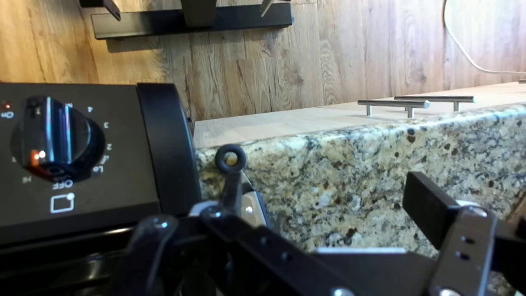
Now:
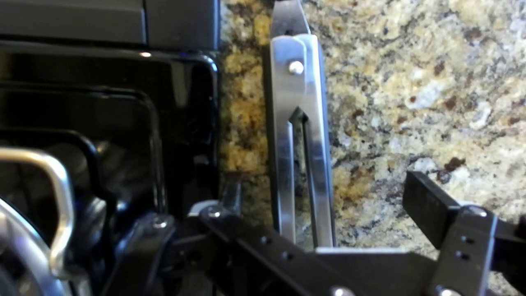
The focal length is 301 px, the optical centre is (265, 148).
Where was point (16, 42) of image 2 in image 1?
[82, 235]
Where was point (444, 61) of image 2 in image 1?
[327, 180]
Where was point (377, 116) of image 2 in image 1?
[300, 217]
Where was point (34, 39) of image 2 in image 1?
[92, 230]
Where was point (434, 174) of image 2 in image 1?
[342, 241]
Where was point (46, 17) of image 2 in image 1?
[100, 217]
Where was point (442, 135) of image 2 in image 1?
[339, 218]
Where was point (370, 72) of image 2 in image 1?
[290, 195]
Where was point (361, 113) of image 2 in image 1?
[291, 218]
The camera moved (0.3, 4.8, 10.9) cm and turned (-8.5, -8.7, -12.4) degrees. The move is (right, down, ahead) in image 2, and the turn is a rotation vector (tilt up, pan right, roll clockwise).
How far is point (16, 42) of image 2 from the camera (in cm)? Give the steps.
In image 1: (82, 235)
Lens distortion: small
Corrected for the turn = (82, 235) rotated by (8.5, 8.7, 12.4) degrees = (134, 152)
Shift in x = 134 - 16 = 118 px
Pixels from centre = 134 - 265 = -131 px
Depth = (focal length · move right - pixels from centre · move ahead) / shift = (301 · 0.3 - (-131) · 10.9) / 118 = (90.3 - (-1427.9)) / 118 = 1518.2 / 118 = 12.9 cm
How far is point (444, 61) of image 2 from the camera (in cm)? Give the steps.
In image 1: (327, 180)
Lens distortion: small
Corrected for the turn = (327, 180) rotated by (8.5, 8.7, 12.4) degrees = (372, 154)
Shift in y = 154 - 61 = 93 px
Pixels from centre = 154 - 148 = 6 px
Depth = (focal length · move down - pixels from centre · move ahead) / shift = (301 · 4.8 - 6 · 10.9) / 93 = (1444.8 - 65.4) / 93 = 1379.4 / 93 = 14.8 cm
